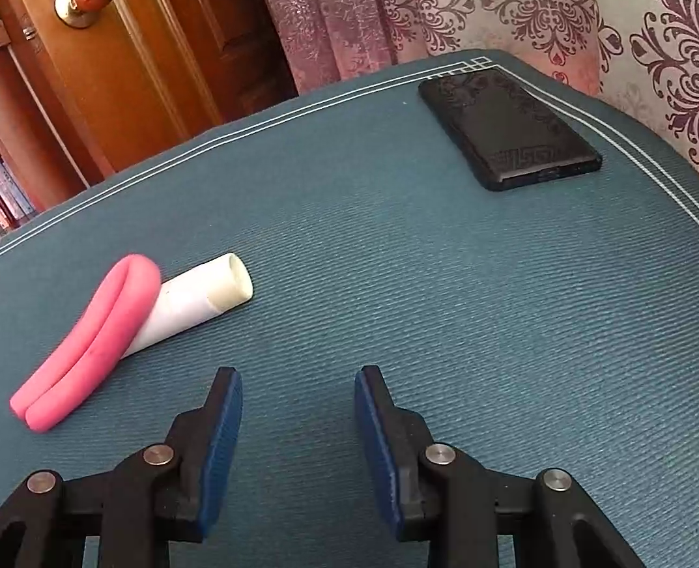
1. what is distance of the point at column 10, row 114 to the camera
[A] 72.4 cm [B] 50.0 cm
A
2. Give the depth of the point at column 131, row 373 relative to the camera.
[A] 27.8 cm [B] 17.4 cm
B
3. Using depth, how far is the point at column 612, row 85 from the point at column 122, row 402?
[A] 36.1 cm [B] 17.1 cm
A
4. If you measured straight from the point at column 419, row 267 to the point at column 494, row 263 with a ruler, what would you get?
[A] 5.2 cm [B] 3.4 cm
B
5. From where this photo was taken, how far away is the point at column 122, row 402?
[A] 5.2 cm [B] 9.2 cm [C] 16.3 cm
C
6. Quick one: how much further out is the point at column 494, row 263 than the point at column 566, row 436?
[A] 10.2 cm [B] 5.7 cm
B
